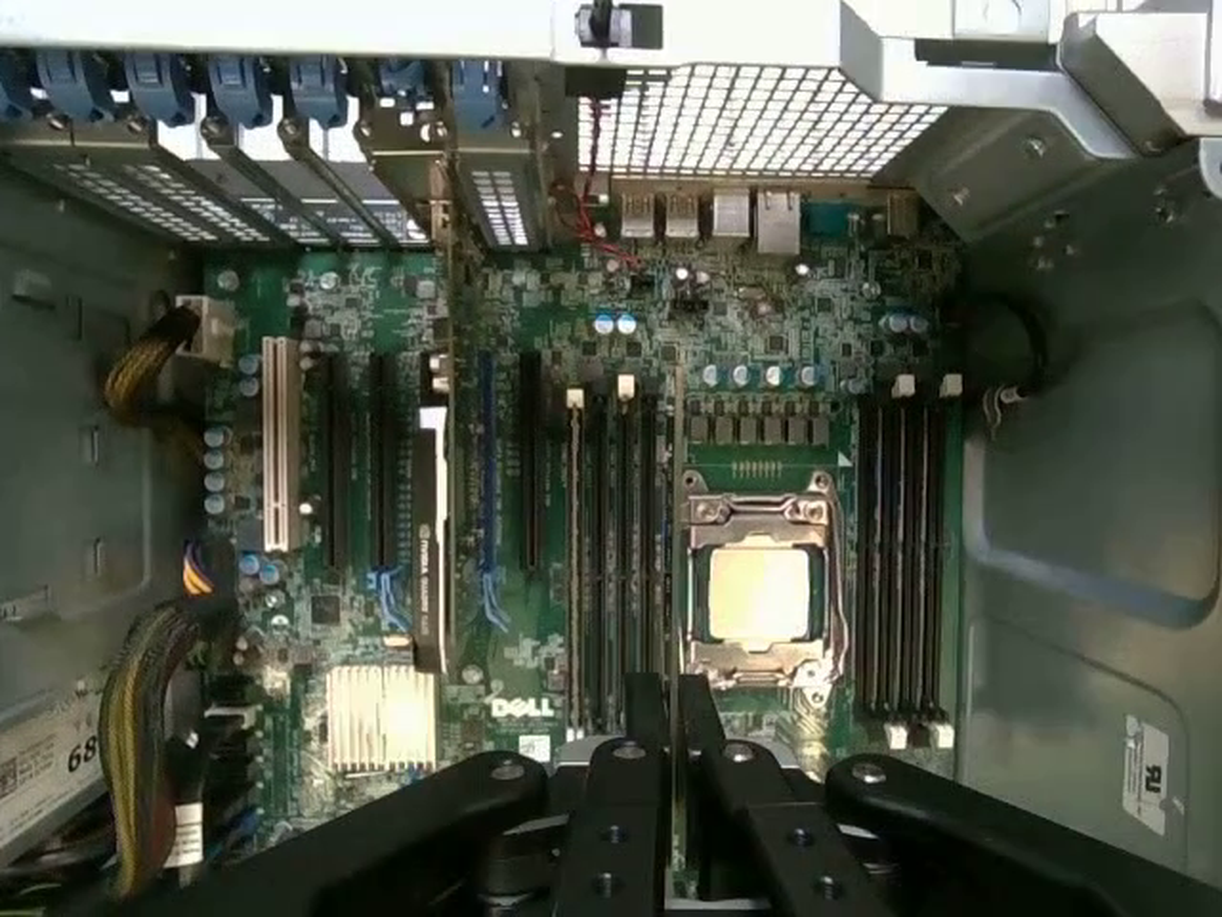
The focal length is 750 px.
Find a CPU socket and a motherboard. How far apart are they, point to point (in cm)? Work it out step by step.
CPU socket: at (766, 577), depth ≈ 31.7 cm
Motherboard: at (510, 482), depth ≈ 31.7 cm
Difference across the image ≈ 11.5 cm
Depth difference = 31.7 − 31.7 = 0.0 cm
Straight-line distance = √(difference across the image² + depth difference²) = √(11.5² + 0.0²) = 11.5 cm
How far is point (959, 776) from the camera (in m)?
0.329
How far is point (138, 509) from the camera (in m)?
0.278
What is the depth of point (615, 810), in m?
0.090
